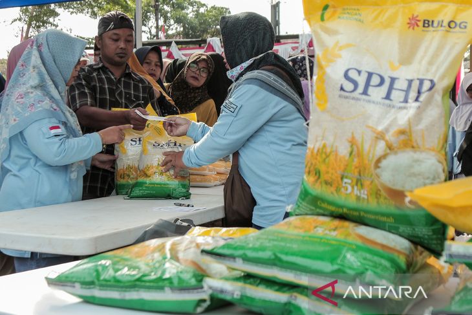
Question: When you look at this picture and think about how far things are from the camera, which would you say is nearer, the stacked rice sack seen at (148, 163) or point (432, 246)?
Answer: point (432, 246)

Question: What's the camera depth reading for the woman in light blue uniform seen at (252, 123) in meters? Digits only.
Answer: 3.06

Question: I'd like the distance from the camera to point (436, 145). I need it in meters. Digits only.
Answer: 2.02

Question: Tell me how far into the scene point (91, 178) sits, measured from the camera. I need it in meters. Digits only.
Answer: 3.83

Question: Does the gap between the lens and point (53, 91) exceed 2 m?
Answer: yes

